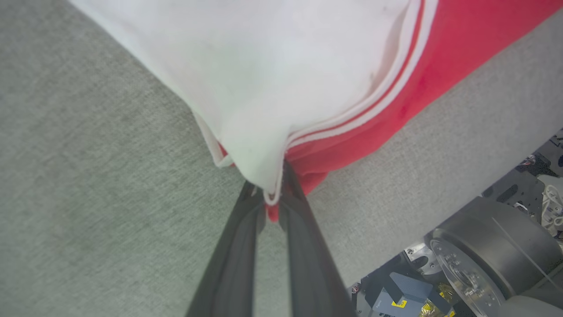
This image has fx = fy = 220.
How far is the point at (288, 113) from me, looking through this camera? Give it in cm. That's 8.8 centimeters.
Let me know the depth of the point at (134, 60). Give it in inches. Somewhere near 3.4 inches.
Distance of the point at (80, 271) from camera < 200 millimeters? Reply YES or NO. YES
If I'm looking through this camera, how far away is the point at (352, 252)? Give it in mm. Looks like 132 millimeters.
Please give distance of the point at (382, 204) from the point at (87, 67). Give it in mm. I get 157 millimeters.
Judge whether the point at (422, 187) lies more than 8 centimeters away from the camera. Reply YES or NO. YES
